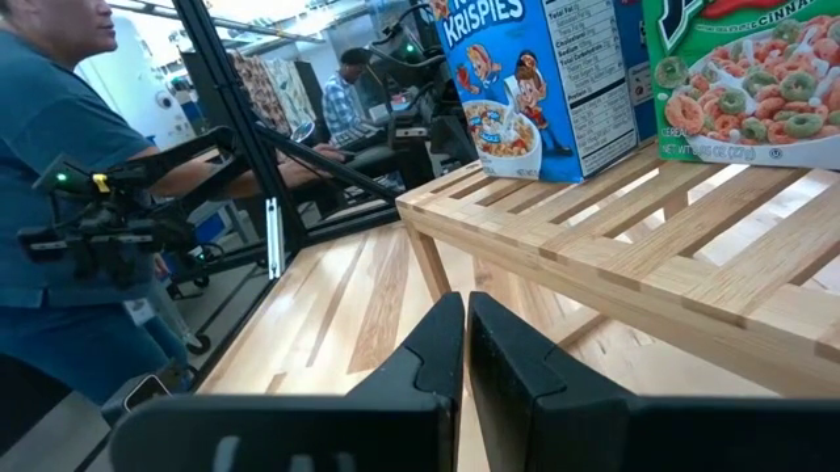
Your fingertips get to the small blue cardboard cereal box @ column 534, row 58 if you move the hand 0.035 m to the right, 0.064 m up and 0.091 m forward.
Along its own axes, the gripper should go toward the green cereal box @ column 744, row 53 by 0.093 m to the right and 0.064 m up.
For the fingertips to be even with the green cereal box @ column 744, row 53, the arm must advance 0.051 m.
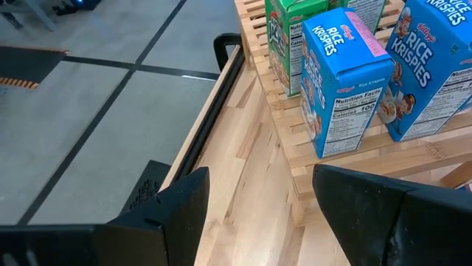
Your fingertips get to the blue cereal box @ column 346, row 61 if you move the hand 0.060 m to the right, 0.048 m up and 0.065 m forward.
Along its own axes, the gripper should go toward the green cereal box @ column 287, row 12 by 0.031 m to the right and 0.084 m up.
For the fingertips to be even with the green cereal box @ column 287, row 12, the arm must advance 0.124 m.
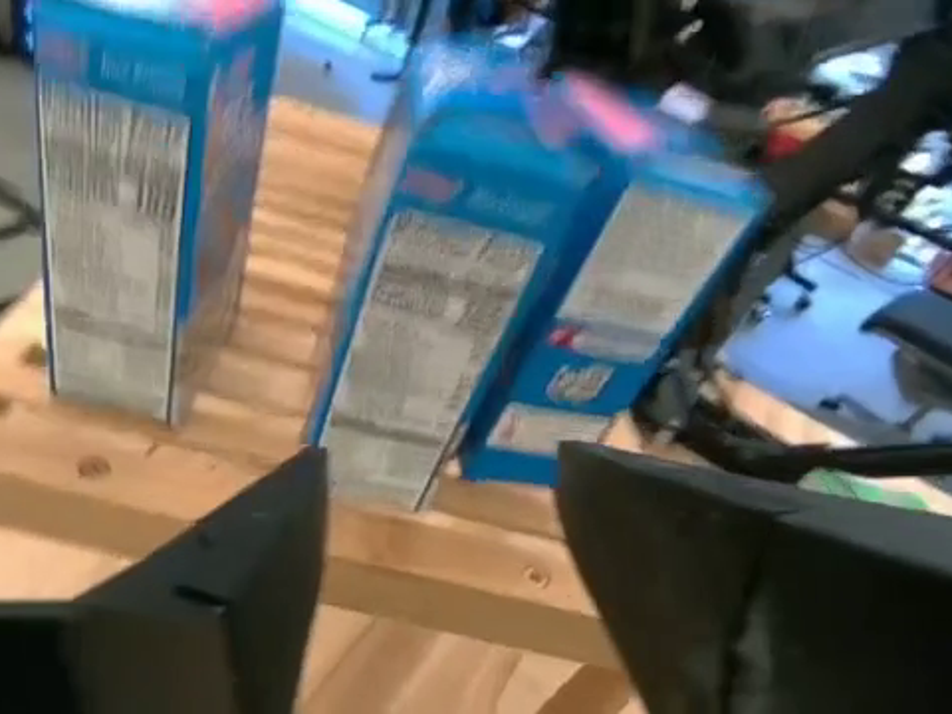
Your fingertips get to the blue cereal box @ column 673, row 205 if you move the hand 0.064 m to the right, 0.038 m up and 0.070 m forward.
